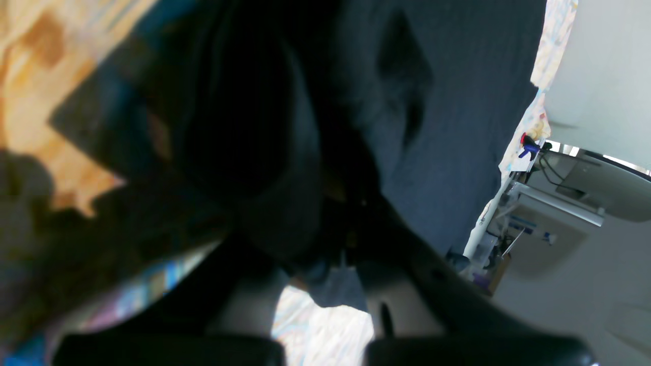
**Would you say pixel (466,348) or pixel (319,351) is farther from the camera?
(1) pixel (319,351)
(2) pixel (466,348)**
1

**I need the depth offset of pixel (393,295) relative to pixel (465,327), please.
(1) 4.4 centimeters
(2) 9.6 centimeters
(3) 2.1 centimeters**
3

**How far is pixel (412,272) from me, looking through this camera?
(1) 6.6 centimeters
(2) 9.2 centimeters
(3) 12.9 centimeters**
1

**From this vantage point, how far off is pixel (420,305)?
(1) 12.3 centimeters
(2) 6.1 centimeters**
2

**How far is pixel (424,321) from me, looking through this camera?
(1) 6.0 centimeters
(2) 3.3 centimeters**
1

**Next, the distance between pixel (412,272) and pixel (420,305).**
0.8 centimeters

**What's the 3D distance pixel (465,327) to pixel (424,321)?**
0.9 centimeters

